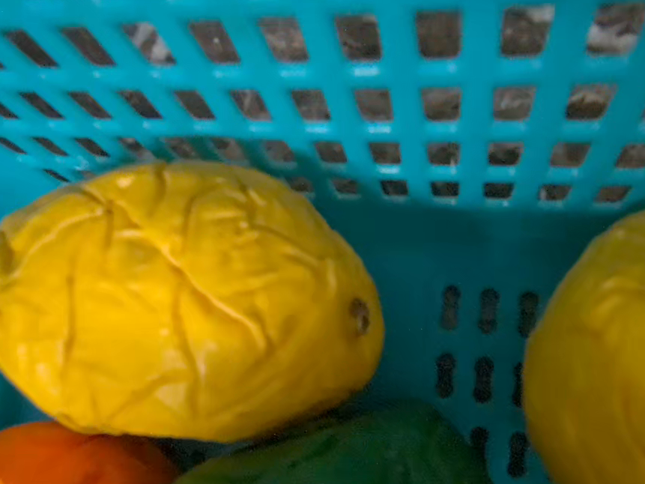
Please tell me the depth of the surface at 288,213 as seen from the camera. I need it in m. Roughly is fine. 0.08
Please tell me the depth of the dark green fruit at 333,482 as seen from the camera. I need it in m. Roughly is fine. 0.07
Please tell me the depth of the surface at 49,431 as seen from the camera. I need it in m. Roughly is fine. 0.10
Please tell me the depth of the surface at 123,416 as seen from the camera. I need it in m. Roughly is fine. 0.08
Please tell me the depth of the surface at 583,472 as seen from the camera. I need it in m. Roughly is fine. 0.07
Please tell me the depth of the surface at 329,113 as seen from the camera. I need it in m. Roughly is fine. 0.09
